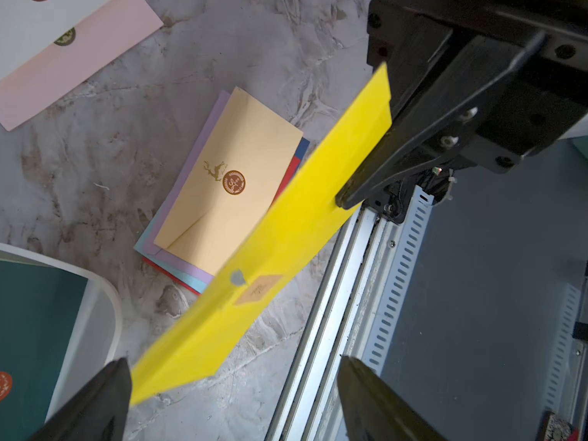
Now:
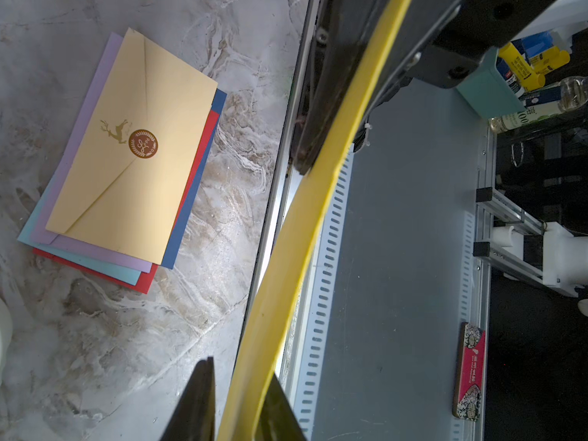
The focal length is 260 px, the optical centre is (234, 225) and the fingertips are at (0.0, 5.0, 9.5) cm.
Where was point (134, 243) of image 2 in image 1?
[214, 263]
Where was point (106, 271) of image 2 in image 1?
[190, 283]
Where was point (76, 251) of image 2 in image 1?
[172, 264]
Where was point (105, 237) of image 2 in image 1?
[194, 255]
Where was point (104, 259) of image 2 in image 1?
[191, 273]
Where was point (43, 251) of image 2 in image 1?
[149, 259]
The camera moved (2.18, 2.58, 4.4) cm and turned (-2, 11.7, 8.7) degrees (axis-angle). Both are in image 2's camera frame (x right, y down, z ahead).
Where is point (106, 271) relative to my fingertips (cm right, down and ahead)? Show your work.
Same point in image 1: (190, 283)
Lens distortion: small
Without the rotation = (190, 283) rotated by (2, -11.7, -8.7) degrees = (143, 287)
Disparity in x = 143 - 106 = 37 px
Pixels from centre = 143 - 234 = -91 px
Depth = (focal length * move right - pixels from centre * move ahead) / disparity = (260 * 2.18 - (-91) * 4.4) / 37 = (566.8 - (-400.4)) / 37 = 967.2 / 37 = 26.1 cm
Right of the camera ~ -12.9 cm
Down from the camera ~ 4.3 cm
Offset = (right, down, depth) - fingertips = (-12.9, 4.3, 26.1) - (0.0, 5.0, 9.5) = (-12.9, -0.7, 16.6) cm
Between the fingers? no
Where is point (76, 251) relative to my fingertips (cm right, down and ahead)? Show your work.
Same point in image 1: (172, 264)
Lens distortion: small
Without the rotation = (172, 264) rotated by (2, -11.7, -8.7) degrees = (119, 271)
Disparity in x = 119 - 76 = 43 px
Pixels from centre = 119 - 234 = -115 px
Depth = (focal length * move right - pixels from centre * move ahead) / disparity = (260 * 2.18 - (-115) * 4.4) / 43 = (566.8 - (-506)) / 43 = 1072.8 / 43 = 24.9 cm
Right of the camera ~ -15.2 cm
Down from the camera ~ 2.3 cm
Offset = (right, down, depth) - fingertips = (-15.2, 2.3, 24.9) - (0.0, 5.0, 9.5) = (-15.2, -2.7, 15.4) cm
Between the fingers? no
